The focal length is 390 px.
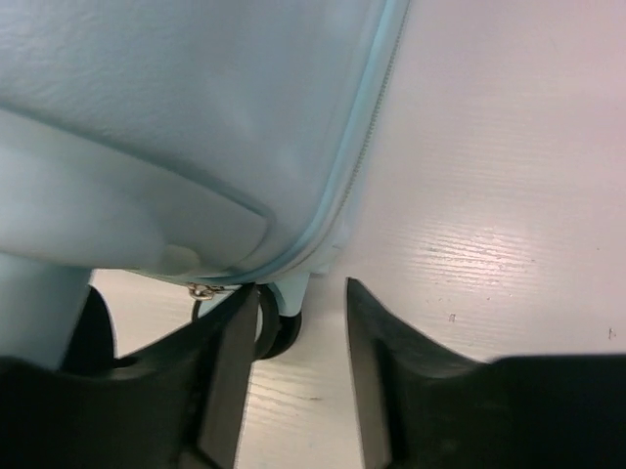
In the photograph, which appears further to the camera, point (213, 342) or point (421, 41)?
point (421, 41)

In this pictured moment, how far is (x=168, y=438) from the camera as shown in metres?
0.062

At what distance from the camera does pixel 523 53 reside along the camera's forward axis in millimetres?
257

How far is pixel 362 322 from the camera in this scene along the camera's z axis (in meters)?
0.097

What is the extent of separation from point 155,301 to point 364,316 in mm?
237

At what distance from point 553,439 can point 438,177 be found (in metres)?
0.245

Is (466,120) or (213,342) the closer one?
(213,342)

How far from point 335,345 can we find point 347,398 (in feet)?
0.115

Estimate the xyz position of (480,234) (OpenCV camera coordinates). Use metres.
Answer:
(0.107, -0.002, 0.249)

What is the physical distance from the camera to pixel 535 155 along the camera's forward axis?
24.7 centimetres

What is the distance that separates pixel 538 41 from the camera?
0.256 m

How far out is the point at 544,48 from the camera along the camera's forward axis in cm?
25.4

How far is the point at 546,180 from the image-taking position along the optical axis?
24.5cm

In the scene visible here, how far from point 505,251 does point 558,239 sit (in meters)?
0.033

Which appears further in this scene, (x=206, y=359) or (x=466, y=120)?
(x=466, y=120)

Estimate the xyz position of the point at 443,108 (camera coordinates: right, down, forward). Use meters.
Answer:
(0.088, -0.088, 0.263)

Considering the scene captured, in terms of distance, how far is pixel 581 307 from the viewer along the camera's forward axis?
0.233 metres

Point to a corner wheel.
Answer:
[280,327]
